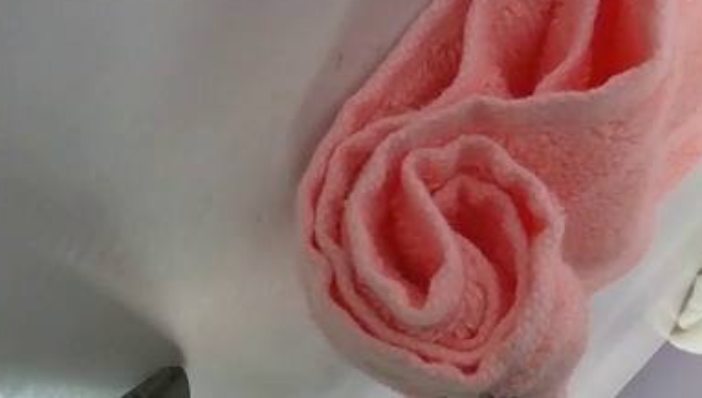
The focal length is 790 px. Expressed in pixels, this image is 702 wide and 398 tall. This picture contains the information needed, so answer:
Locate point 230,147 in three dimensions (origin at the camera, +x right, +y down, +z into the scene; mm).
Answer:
(-18, -7, 117)

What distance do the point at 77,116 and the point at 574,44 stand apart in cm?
8.2

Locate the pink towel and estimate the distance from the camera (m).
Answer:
[490,189], 0.128 m

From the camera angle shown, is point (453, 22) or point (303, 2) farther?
point (453, 22)

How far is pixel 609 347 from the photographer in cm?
50.5

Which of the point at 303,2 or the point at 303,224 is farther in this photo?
the point at 303,224

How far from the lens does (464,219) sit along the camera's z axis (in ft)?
0.429

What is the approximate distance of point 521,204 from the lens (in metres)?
0.127

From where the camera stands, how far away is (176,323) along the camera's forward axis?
0.446ft

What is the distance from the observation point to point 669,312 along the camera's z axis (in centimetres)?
58.4

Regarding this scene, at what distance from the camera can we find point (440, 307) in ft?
0.397

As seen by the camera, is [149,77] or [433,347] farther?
[433,347]

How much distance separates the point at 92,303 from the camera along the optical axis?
0.382 feet

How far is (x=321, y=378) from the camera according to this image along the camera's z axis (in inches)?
7.79

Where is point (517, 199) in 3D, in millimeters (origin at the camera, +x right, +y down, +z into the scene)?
(26, 0, 127)

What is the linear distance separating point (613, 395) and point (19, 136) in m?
0.676

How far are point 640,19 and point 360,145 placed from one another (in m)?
0.052
